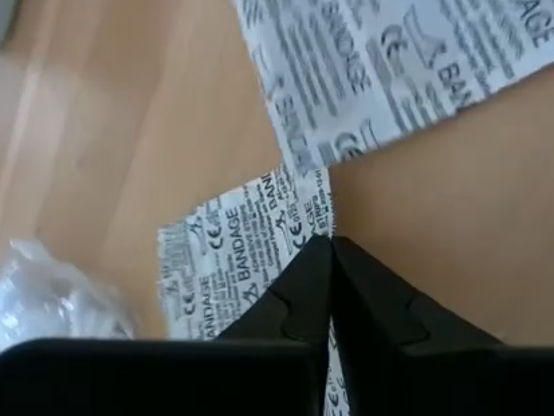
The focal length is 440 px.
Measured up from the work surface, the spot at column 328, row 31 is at 0 mm.
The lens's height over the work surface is 114 mm.
